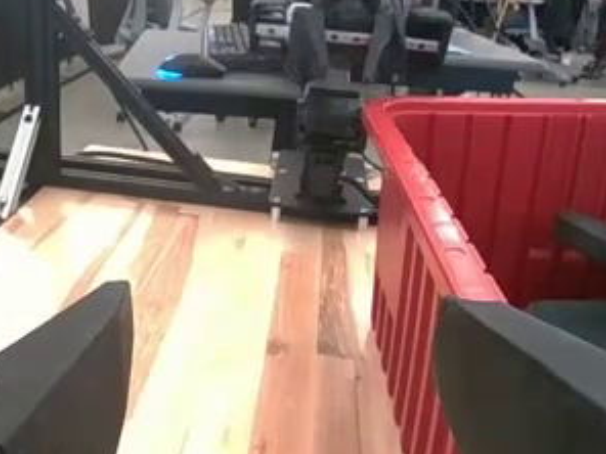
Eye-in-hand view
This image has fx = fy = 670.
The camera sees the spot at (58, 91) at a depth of 80 centimetres.
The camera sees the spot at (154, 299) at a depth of 63 centimetres.
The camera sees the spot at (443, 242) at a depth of 33 centimetres.
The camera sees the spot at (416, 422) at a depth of 43 centimetres.
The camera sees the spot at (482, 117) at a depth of 60 centimetres.
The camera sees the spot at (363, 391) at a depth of 54 centimetres.
